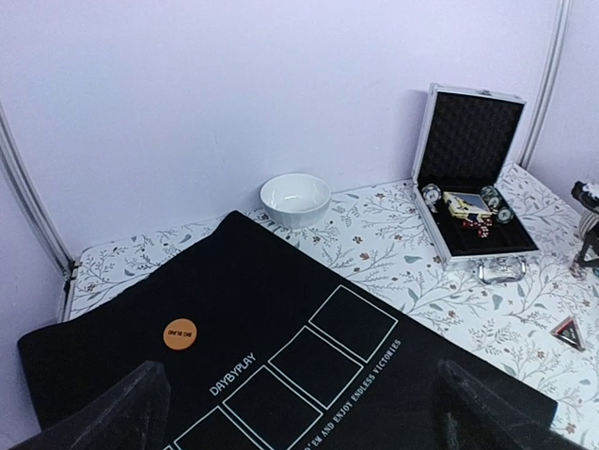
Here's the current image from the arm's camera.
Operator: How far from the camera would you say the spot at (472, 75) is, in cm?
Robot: ~56.8 centimetres
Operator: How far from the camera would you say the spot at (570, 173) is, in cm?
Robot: ~64.9 centimetres
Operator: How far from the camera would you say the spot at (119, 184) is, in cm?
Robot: ~47.8 centimetres
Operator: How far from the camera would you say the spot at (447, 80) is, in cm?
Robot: ~55.9 centimetres
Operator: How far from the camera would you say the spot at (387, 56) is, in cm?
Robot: ~49.4 centimetres
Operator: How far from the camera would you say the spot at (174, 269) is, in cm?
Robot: ~48.3 centimetres
